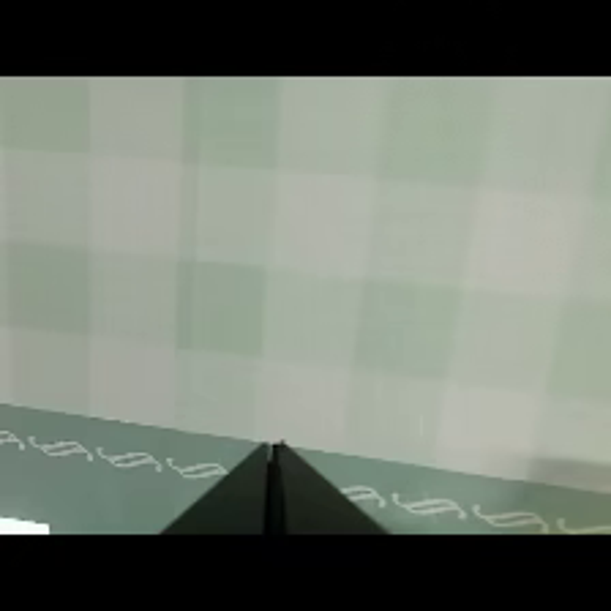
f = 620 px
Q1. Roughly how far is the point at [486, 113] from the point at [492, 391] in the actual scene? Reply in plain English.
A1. Straight-line distance, the point at [486, 113] to the point at [492, 391]: 4.6 inches.

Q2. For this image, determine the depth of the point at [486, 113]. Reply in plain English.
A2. The range from the camera to the point at [486, 113] is 9.7 inches.

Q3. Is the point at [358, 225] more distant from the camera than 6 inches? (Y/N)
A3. Y

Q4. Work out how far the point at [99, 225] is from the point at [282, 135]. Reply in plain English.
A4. The vector from the point at [99, 225] to the point at [282, 135] has a length of 3.6 inches.

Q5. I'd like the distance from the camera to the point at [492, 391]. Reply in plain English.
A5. The distance from the camera to the point at [492, 391] is 10.9 inches.

